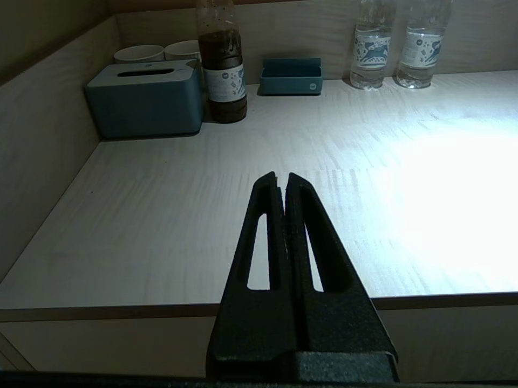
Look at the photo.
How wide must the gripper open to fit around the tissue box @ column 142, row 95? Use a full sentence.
Width-wise, the tissue box @ column 142, row 95 comes in at 16.7 centimeters.

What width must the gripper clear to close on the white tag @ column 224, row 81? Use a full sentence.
Edge to edge, the white tag @ column 224, row 81 spans 5.8 centimeters.

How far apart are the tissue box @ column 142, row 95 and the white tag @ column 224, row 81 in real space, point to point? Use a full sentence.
Measured in 3D, the distance from the tissue box @ column 142, row 95 to the white tag @ column 224, row 81 is 12.3 centimeters.

